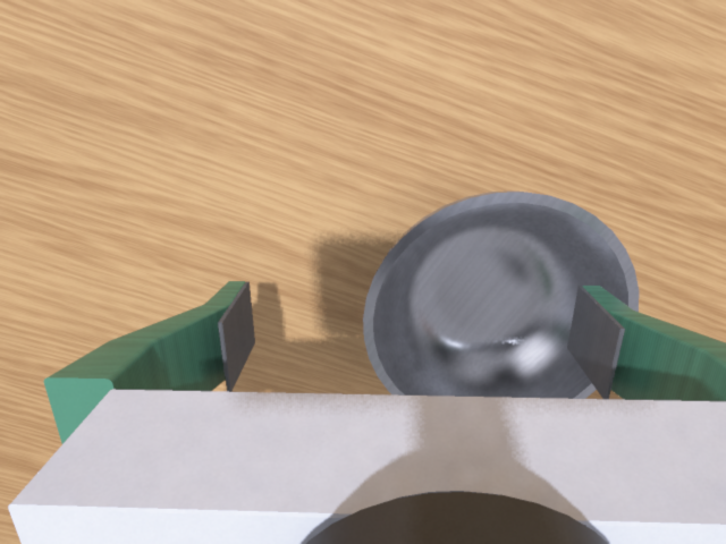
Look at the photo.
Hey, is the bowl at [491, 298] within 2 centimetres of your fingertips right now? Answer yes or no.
No

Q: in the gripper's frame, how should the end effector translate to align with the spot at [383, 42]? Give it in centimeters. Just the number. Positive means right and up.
-0.9, 7.7

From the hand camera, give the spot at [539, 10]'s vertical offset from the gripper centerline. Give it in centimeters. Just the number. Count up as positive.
8.5

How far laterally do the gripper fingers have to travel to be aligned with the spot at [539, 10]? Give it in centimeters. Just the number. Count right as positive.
3.5

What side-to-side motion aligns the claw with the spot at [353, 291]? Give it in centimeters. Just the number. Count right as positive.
-1.9

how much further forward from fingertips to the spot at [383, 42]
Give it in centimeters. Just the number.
2.6

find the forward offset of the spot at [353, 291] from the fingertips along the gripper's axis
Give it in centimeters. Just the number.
2.8

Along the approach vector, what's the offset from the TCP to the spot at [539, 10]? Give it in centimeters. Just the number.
2.6

